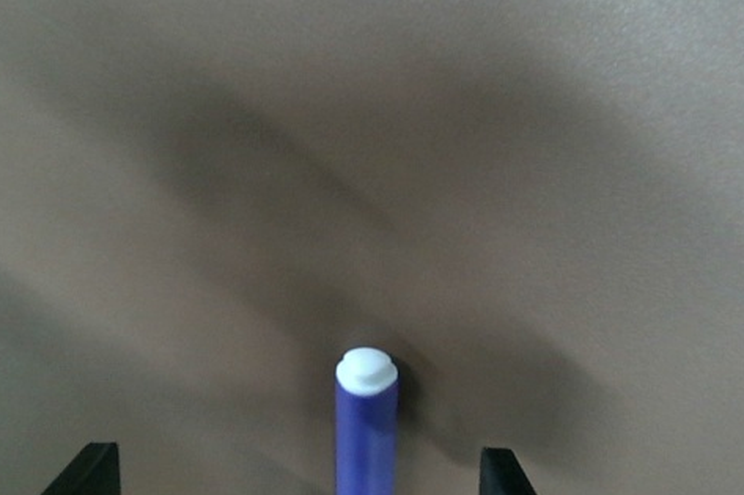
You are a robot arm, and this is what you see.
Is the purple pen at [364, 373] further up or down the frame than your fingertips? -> Up
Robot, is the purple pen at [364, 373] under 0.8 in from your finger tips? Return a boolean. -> False
